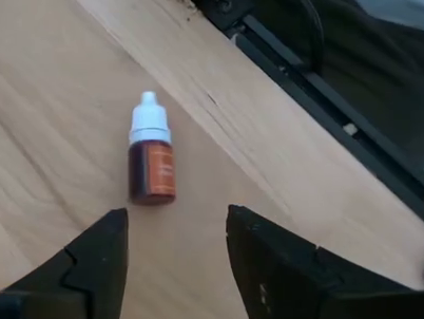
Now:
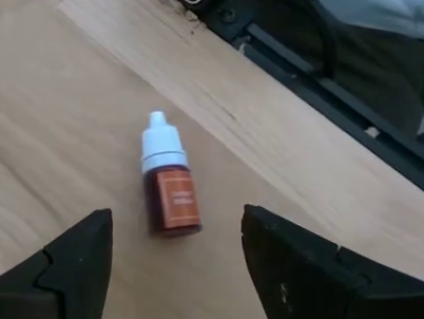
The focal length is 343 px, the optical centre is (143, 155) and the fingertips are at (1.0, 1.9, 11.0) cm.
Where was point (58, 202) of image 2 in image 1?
[45, 163]
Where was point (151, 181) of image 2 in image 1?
[136, 151]
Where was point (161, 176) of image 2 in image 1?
[147, 149]
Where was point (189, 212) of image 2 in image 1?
[166, 183]
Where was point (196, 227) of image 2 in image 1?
[171, 197]
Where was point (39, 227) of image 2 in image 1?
[26, 183]
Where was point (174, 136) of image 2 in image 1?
[162, 115]
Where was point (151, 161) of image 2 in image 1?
[140, 134]
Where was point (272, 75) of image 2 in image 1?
[260, 66]
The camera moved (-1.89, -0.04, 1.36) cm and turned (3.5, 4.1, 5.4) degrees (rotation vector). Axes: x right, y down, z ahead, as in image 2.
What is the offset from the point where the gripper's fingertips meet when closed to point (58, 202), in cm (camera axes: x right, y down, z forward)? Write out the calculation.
Same point in image 1: (45, 163)
Lens distortion: small
Without the rotation = (45, 163) rotated by (-3.5, -4.1, -5.4) degrees = (20, 195)
Parallax in x = 20 − 58 = -38 px
Pixels from centre = 20 − 143 = -123 px
Depth = (focal length × move right − pixels from centre × move ahead) / parallax = (343 × (-1.89) − (-123) × 1.36) / (-38) = (-648.27 − (-167.28)) / (-38) = -480.99 / (-38) = 12.7 cm
Right of the camera = (x − centre x) × depth / focal length = (58 − 143) × 12.7 / 343 = -3.1 cm
Down from the camera = (y − centre y) × depth / focal length = (202 − 155) × 12.7 / 343 = 1.7 cm
From the fingertips = (right, down, depth) − fingertips = (-3.1, 1.7, 12.7) − (1.0, 1.9, 11.0) = (-4.1, -0.2, 1.7) cm
Between the fingers? no
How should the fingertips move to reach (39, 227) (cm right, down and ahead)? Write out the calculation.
Same point in image 1: (26, 183)
Lens distortion: small
Without the rotation = (26, 183) rotated by (-3.5, -4.1, -5.4) degrees = (1, 218)
Parallax in x = 1 − 39 = -38 px
Pixels from centre = 1 − 143 = -142 px
Depth = (focal length × move right − pixels from centre × move ahead) / parallax = (343 × (-1.89) − (-142) × 1.36) / (-38) = (-648.27 − (-193.12)) / (-38) = -455.15 / (-38) = 12.0 cm
Right of the camera = (x − centre x) × depth / focal length = (39 − 143) × 12.0 / 343 = -3.6 cm
Down from the camera = (y − centre y) × depth / focal length = (227 − 155) × 12.0 / 343 = 2.5 cm
From the fingertips = (right, down, depth) − fingertips = (-3.6, 2.5, 12.0) − (1.0, 1.9, 11.0) = (-4.6, 0.6, 1.0) cm
Between the fingers? maybe
